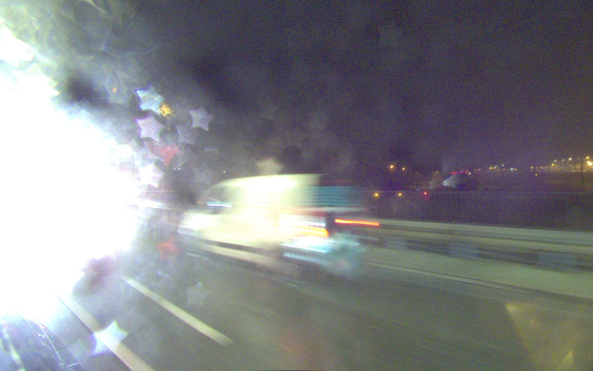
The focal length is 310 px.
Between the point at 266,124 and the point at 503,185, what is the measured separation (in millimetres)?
6224

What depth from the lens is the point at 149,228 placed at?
11.9 m

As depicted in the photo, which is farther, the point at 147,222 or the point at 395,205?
the point at 147,222

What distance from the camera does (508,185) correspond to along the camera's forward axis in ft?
24.0

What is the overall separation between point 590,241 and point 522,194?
3249 millimetres

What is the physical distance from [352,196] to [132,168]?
61323 millimetres

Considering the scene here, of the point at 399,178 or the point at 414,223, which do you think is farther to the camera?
the point at 399,178

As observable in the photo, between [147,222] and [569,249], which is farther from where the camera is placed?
[147,222]

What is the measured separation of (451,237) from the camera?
18.3 ft

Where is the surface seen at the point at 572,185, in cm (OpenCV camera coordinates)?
(610, 2, 669)

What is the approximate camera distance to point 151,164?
200 ft

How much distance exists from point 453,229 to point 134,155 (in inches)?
2589

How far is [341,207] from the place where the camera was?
401 cm

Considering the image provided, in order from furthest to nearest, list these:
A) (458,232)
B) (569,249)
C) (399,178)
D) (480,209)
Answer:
(399,178) > (480,209) > (458,232) > (569,249)

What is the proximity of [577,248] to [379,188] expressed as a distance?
2.90 m

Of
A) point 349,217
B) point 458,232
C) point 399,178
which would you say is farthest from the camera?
point 399,178

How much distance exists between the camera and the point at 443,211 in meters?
8.50

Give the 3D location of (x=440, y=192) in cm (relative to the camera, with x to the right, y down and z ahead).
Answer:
(410, 20, 849)

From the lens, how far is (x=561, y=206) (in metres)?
6.77

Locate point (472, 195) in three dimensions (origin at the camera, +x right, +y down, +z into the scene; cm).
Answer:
(469, 28, 800)

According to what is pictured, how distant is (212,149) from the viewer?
7491 centimetres

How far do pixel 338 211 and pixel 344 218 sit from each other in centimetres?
12

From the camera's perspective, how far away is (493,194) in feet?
25.1
